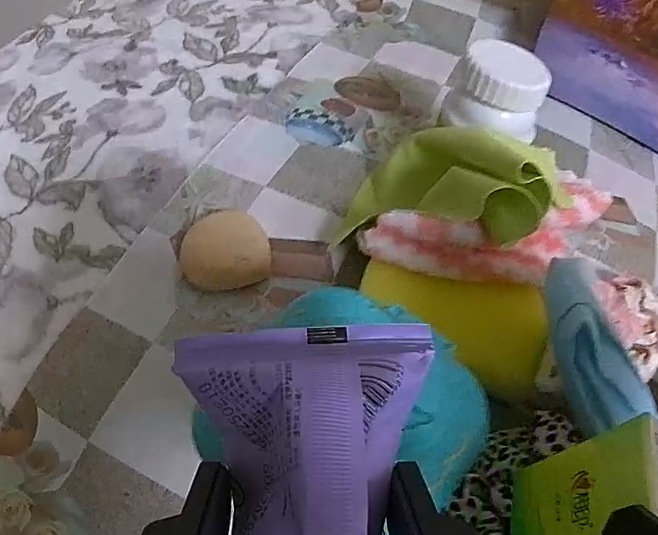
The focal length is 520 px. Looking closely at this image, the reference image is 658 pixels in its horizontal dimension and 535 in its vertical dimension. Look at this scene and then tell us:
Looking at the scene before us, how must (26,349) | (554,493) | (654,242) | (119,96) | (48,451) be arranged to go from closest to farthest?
(554,493), (48,451), (26,349), (654,242), (119,96)

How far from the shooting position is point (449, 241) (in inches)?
9.69

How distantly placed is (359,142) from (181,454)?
0.243 m

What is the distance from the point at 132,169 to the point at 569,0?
15.15 inches

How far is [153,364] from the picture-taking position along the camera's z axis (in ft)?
0.823

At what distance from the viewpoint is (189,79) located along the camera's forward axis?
398 mm

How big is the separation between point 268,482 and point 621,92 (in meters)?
0.459

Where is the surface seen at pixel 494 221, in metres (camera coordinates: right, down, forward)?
(0.077, -0.023, 0.233)

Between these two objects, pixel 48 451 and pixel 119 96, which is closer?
pixel 48 451

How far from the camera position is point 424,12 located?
18.92 inches

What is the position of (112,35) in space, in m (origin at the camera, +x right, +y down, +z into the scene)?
(-0.206, -0.236, 0.445)

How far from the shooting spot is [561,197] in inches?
9.91

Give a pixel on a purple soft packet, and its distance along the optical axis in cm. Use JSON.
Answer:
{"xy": [305, 507], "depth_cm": 8.8}

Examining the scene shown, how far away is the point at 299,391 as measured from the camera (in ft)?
0.349

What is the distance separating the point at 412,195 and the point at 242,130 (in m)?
0.136

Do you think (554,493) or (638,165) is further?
(638,165)

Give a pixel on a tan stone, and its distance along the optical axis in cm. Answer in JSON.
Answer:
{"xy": [224, 262], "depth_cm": 27.2}

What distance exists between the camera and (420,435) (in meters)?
0.152

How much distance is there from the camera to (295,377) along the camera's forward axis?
0.109 meters
